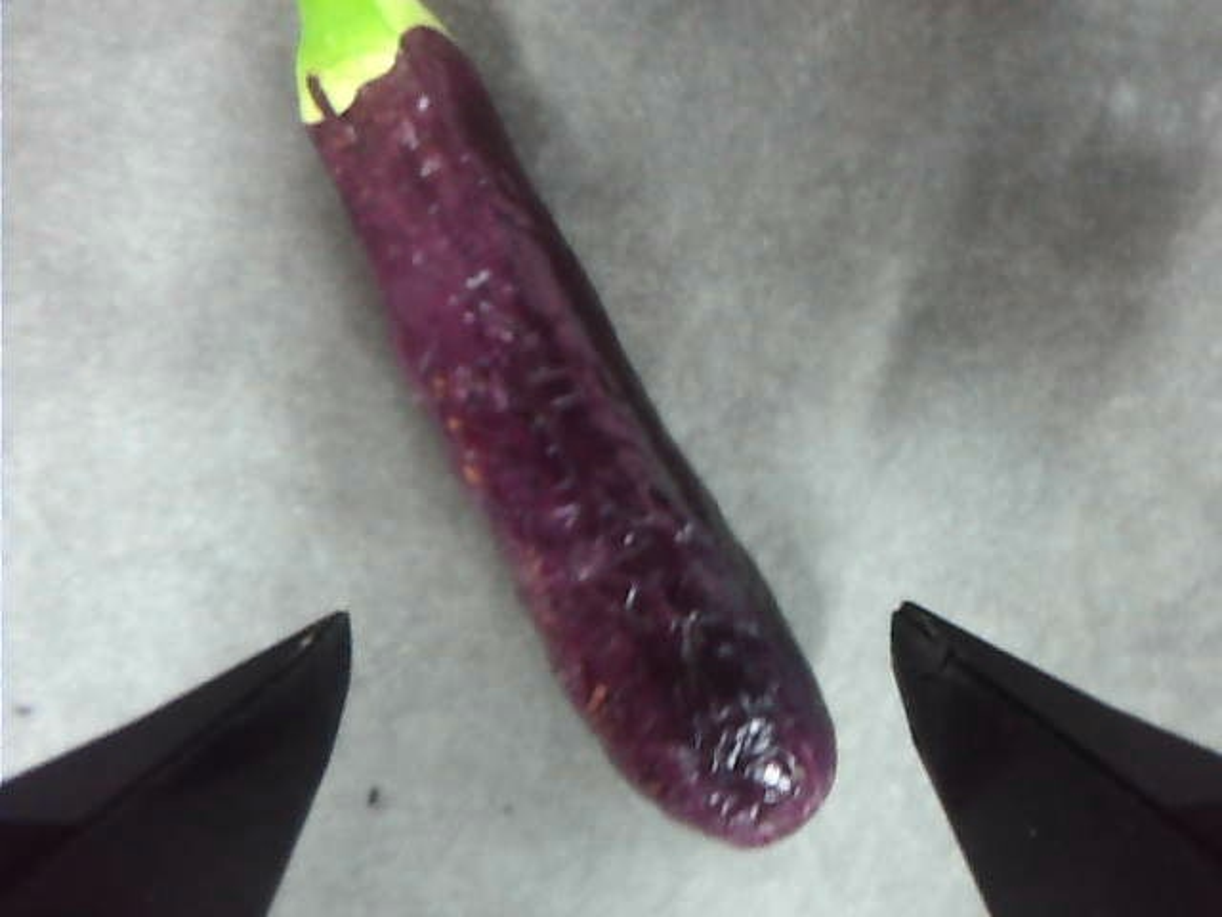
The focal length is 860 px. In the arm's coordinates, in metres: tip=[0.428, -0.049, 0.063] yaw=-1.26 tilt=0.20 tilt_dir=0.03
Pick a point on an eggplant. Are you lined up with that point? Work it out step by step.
Eggplant: at (573, 459)
Going straight down, the gripper lands at: (620, 606)
Gap right in the picture ≈ -0.008 m
Gap up in the picture ≈ 0.026 m
Picture right, in the arm's axes = (cos(yaw), sin(yaw)) = (cos(-1.26), sin(-1.26)) = (0.306, -0.952)
Picture up, in the arm's axes = (-sin(yaw), cos(yaw)) = (0.952, 0.306)
Move = gap right * picture right + gap up * picture up = -0.008 * (0.306, -0.952) + 0.026 * (0.952, 0.306) = (0.022, 0.016) m
Goal = tip + move = (0.428, -0.049) + (0.022, 0.016) = (0.450, -0.033) m
Distance to move = sqrt(0.022^2 + 0.016^2) = 0.027 m
Lined up (within 0.02 m)? 0.027 >= 0.02, so no
